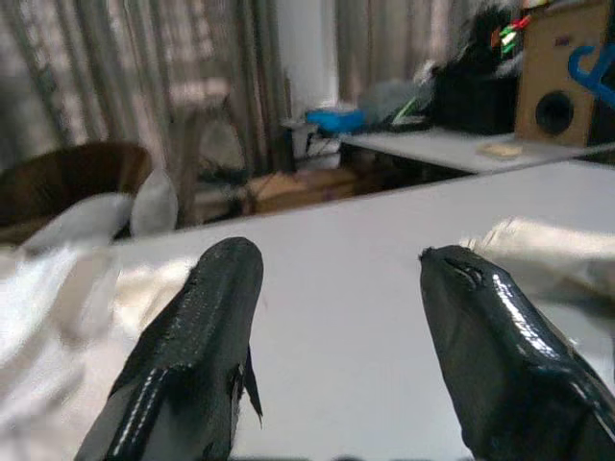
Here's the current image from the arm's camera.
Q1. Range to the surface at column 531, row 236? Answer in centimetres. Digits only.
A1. 42.3

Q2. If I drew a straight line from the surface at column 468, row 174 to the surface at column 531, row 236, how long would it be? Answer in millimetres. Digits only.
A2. 470

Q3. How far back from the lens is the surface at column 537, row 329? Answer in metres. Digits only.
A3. 0.064

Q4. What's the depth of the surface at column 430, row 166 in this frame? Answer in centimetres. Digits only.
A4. 94.8

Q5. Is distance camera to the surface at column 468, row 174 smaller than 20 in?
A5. no

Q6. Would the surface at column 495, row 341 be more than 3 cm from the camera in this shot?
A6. yes

